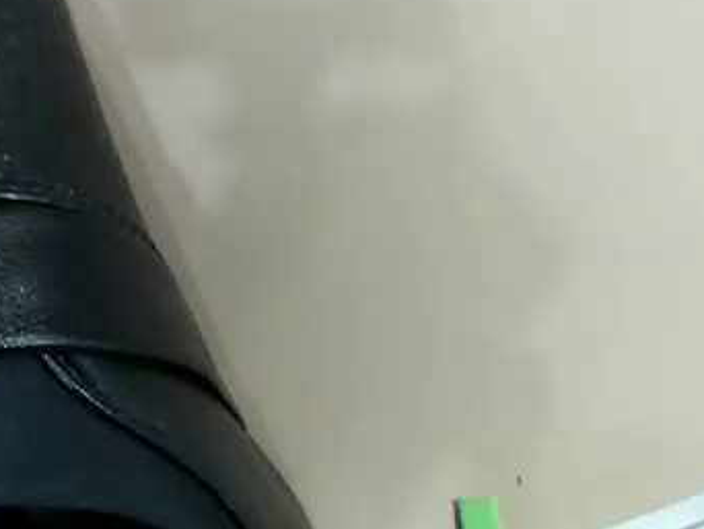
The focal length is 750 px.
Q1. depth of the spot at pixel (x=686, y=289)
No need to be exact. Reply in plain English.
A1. Approximately 21 cm.

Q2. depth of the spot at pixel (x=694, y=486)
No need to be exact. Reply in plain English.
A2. Approximately 23 cm.

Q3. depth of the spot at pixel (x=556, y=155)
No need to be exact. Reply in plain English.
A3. Approximately 19 cm.

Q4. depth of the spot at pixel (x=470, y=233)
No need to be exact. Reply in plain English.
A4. Approximately 19 cm.

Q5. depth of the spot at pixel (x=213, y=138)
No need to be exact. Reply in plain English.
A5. Approximately 17 cm.

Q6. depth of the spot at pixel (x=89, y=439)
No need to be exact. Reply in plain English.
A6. Approximately 9 cm.

